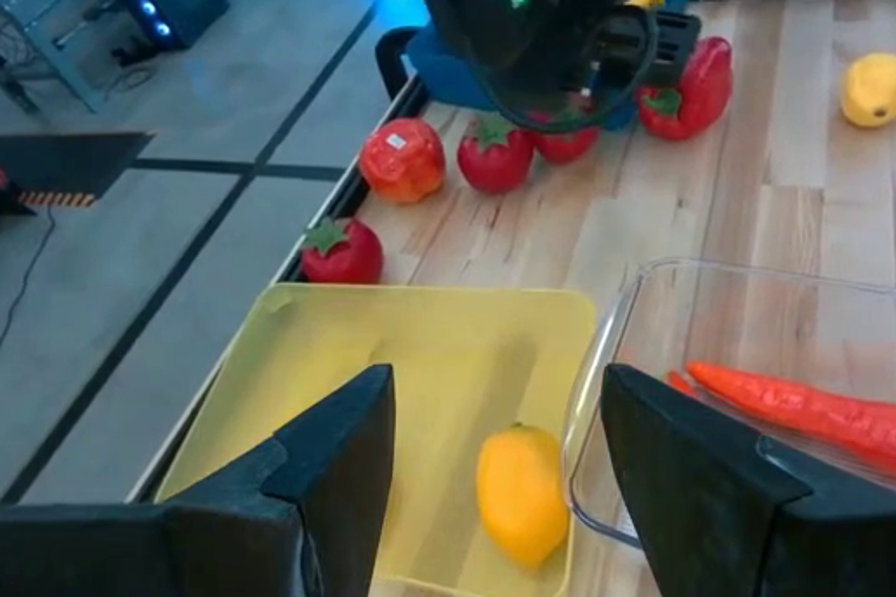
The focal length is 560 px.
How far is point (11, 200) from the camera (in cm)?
247.4
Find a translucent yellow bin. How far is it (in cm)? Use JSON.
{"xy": [481, 347], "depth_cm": 42.6}
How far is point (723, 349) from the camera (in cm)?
37.8
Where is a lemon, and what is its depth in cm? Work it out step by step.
Position in the image: (879, 73)
Opposite edges: (876, 52), (876, 125)
Apparent span = 125 − 52 = 73 px
Real span ≈ 5.9 cm
Distance from the camera = focal length × real span ÷ apparent span = 560 × 5.9 ÷ 73 = 45.3 cm
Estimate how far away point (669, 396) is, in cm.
8.9
